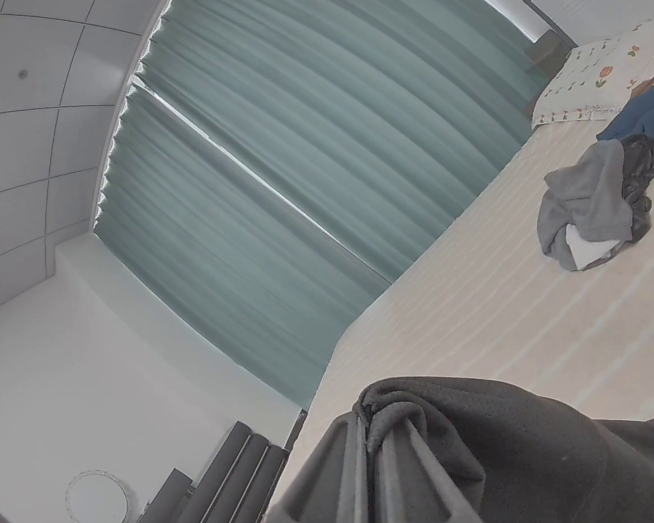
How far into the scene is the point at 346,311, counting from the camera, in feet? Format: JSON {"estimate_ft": 6.9}
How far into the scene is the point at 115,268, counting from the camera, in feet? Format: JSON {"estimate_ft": 8.5}
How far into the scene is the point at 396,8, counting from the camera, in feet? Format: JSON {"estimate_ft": 4.2}
